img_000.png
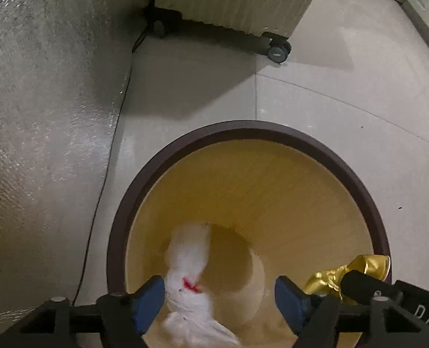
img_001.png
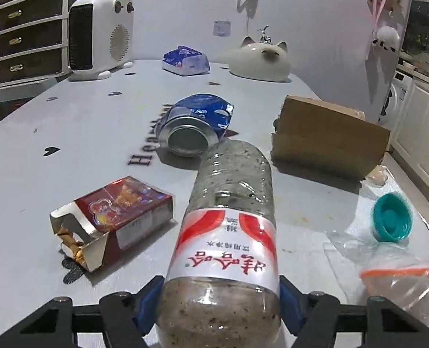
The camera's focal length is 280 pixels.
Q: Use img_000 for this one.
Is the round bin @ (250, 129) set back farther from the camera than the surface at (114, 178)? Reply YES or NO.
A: NO
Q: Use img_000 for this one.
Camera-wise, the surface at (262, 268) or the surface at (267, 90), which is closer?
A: the surface at (262, 268)
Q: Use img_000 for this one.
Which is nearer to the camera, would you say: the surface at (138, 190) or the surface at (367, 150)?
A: the surface at (138, 190)
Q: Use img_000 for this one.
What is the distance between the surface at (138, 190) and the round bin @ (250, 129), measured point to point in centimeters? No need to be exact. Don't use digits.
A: eleven centimetres
